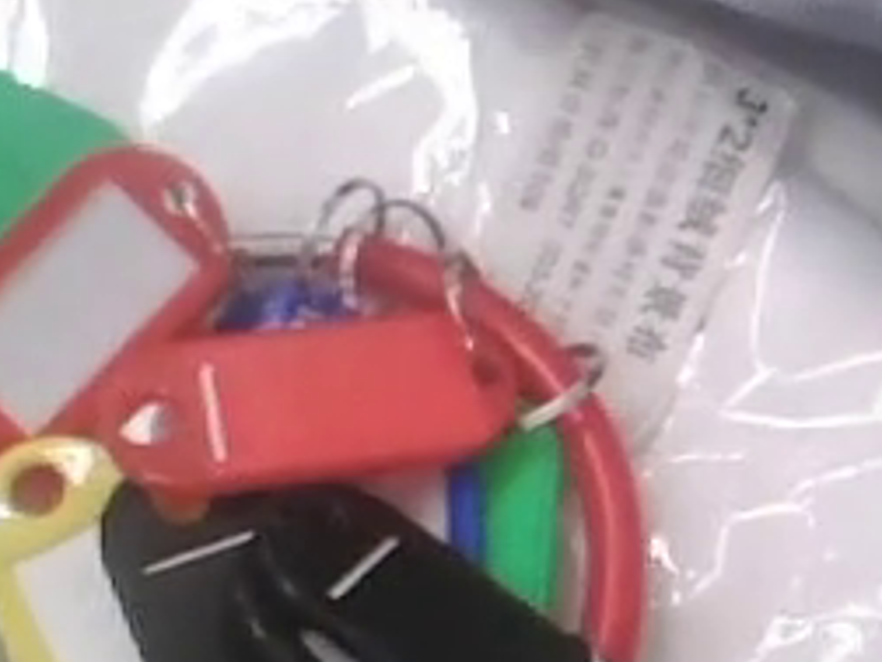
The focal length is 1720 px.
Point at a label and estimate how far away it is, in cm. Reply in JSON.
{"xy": [631, 187], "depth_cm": 20.6}
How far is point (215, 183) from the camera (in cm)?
21.3
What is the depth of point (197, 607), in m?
0.186
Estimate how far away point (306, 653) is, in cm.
17.9
